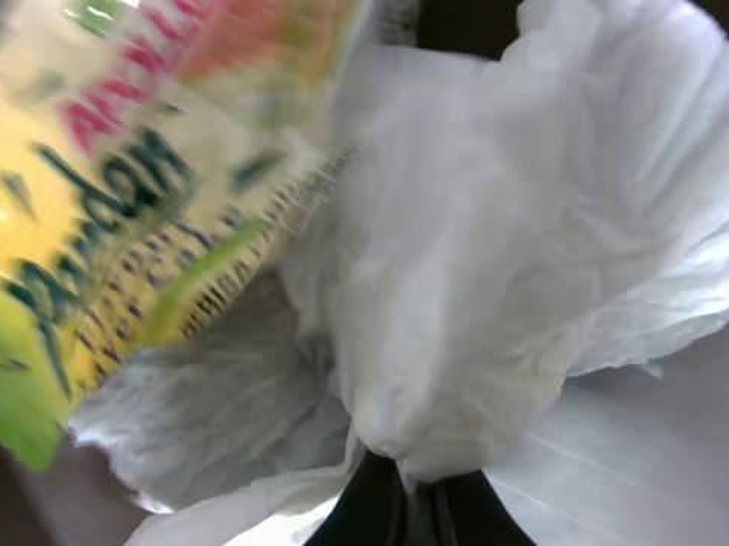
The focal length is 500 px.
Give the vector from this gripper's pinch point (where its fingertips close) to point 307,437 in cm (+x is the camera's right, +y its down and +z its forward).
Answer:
(-1.9, -0.2, 0.3)

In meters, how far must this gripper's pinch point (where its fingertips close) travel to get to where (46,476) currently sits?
0.07

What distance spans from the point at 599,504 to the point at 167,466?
0.09 metres

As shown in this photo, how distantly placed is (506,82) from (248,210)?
0.156 ft

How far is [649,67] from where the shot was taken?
7.3 cm

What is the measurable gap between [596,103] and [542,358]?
0.04 meters

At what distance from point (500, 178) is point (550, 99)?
0.049 ft

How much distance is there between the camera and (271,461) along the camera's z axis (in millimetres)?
99

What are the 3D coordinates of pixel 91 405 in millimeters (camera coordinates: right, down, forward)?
(-48, 23, 91)

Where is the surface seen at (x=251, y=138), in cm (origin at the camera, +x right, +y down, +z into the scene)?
(-1.8, -2.2, 8.1)

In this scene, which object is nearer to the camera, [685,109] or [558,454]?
[685,109]

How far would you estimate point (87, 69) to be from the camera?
0.08m

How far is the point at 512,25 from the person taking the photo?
0.08 metres

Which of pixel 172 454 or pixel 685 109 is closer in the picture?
pixel 685 109

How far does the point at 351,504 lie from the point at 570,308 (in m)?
0.05

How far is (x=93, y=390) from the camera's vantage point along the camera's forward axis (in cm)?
9.1

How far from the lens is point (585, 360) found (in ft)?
0.29

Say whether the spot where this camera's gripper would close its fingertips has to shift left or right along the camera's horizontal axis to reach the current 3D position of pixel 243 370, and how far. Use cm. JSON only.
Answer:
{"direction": "left", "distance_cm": 3.1}

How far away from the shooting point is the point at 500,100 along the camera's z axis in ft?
0.26

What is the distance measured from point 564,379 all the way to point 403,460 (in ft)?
0.12

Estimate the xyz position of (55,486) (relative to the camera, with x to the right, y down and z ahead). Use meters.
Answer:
(-0.063, 0.044, 0.107)

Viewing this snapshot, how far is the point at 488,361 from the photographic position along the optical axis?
85mm

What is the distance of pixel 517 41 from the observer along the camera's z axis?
7.8cm
